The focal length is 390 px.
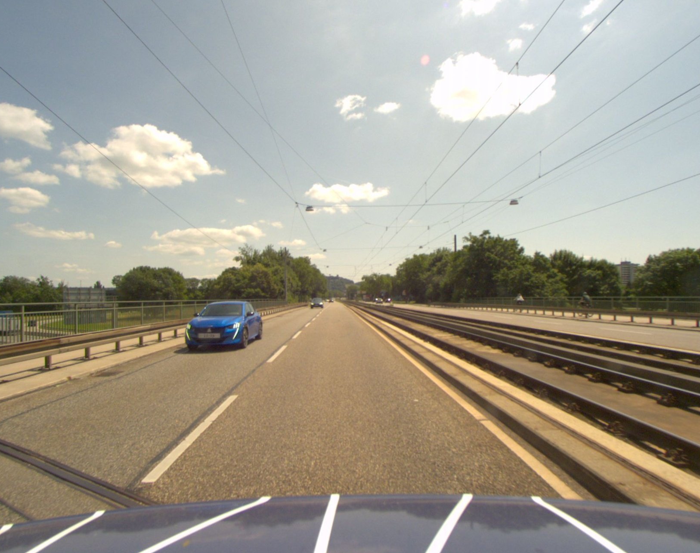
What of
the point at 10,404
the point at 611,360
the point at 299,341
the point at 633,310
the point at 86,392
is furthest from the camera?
the point at 633,310

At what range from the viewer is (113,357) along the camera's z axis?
10301 millimetres

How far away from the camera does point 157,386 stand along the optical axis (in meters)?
7.32

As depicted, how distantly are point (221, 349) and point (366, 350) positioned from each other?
15.3ft

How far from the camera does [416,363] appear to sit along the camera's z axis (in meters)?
9.07

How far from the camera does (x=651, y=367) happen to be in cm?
903

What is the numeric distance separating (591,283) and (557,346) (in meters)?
75.2

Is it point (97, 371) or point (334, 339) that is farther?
point (334, 339)

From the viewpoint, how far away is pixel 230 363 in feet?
31.6

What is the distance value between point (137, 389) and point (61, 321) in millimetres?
8344

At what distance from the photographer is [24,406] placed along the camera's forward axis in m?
6.07

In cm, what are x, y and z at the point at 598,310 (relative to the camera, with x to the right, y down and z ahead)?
(1639, 232, 2659)

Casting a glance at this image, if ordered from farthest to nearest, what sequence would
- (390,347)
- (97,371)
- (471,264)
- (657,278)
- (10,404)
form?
(657,278), (471,264), (390,347), (97,371), (10,404)

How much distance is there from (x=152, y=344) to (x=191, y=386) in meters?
7.32

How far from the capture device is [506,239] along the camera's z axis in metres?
60.2

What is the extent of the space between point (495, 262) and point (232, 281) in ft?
157

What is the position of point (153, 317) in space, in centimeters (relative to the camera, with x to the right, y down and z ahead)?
(-1016, 211, 1969)

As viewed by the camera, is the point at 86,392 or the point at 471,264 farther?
the point at 471,264

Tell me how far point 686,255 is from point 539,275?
39.8m

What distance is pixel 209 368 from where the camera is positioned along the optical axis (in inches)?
356

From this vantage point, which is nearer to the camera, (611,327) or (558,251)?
(611,327)

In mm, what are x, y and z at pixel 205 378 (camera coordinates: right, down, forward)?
(-3024, 2127, 7942)

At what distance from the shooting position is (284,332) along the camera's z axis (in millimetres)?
18232
